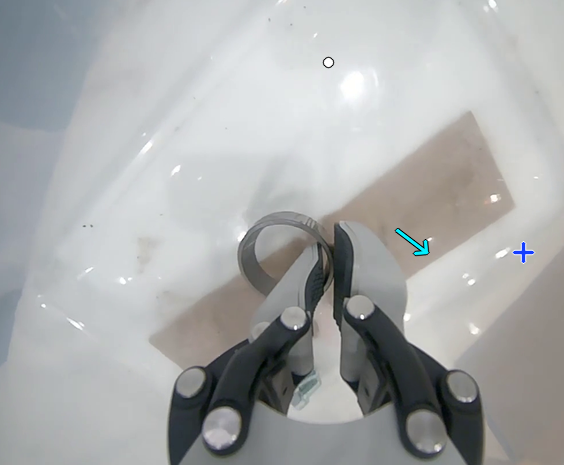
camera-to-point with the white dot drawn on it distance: 4.8 inches
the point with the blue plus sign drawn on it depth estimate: 5.8 inches
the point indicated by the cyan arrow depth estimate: 5.9 inches
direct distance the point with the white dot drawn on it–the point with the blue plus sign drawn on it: 6.1 inches
